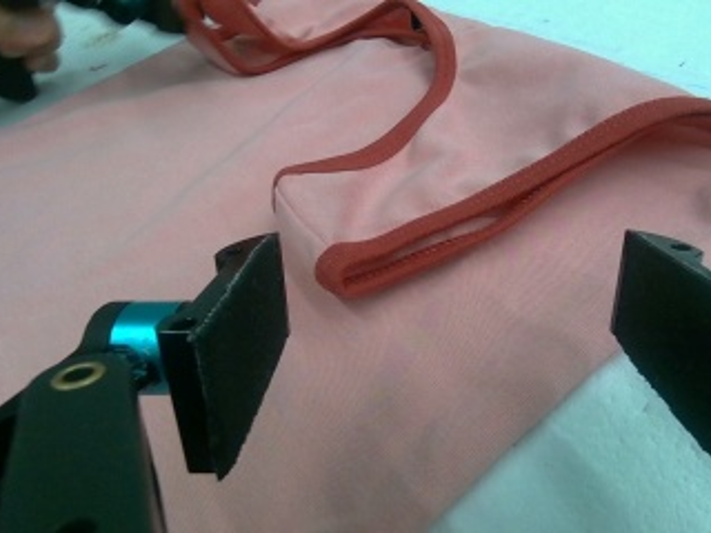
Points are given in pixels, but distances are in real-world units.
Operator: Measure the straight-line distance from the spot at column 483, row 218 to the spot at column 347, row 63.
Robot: 5.6 inches
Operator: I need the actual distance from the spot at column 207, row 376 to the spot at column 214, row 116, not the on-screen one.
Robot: 8.1 inches
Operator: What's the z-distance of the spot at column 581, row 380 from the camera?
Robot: 4.6 inches
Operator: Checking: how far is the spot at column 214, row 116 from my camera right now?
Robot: 9.8 inches
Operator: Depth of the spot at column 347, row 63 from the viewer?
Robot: 9.9 inches
